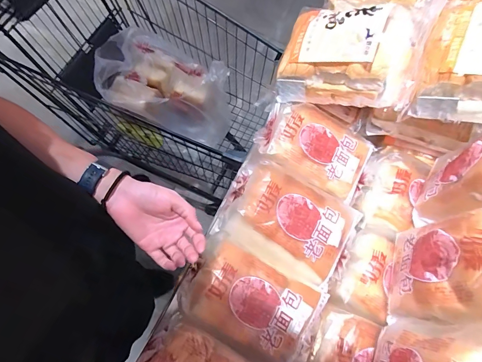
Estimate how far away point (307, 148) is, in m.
0.53
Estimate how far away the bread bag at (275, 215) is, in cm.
51.7
